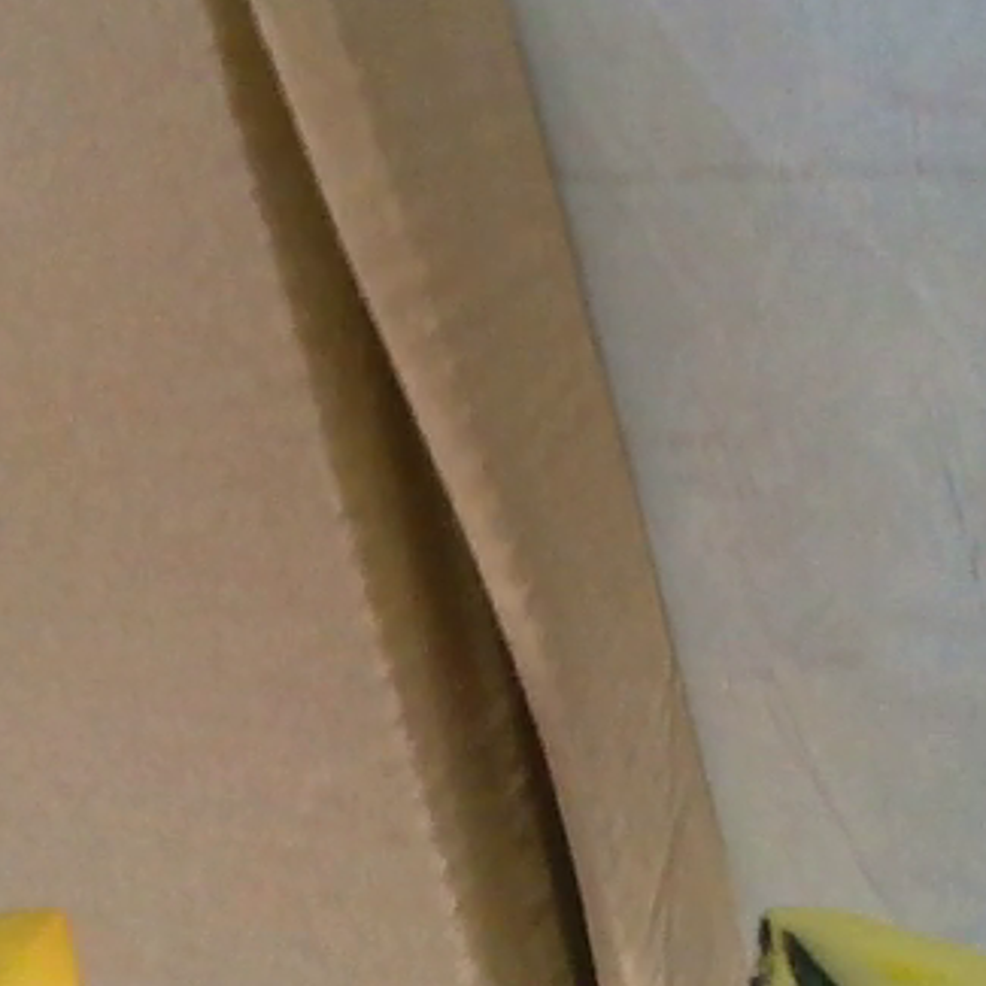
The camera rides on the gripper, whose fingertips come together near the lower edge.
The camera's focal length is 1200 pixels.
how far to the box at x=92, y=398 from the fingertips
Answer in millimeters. 74 millimeters
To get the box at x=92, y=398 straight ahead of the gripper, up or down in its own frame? up
